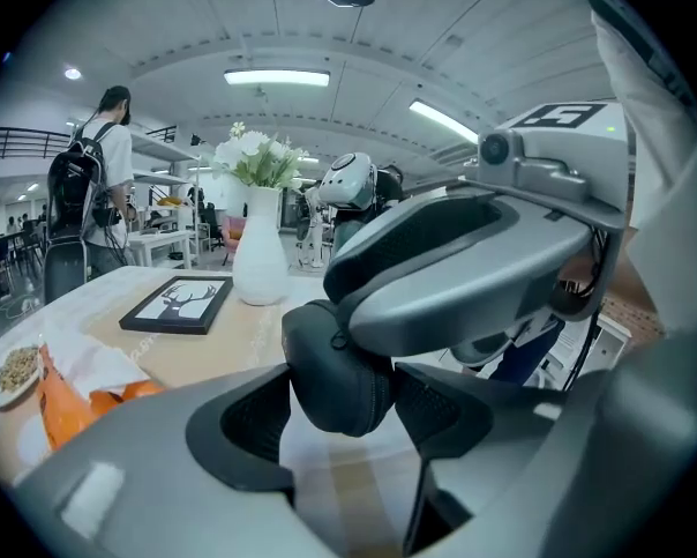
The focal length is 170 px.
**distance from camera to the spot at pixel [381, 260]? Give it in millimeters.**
The spot at pixel [381, 260] sits about 82 millimeters away.

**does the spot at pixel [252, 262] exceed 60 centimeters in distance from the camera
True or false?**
false

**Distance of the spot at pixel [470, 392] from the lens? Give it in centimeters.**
Close to 6.1 centimeters.

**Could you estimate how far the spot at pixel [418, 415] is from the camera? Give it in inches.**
Looks like 3.2 inches.

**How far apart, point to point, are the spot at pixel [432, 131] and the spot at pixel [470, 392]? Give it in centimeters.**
380.2 centimeters or so.

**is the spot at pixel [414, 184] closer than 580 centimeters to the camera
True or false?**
true

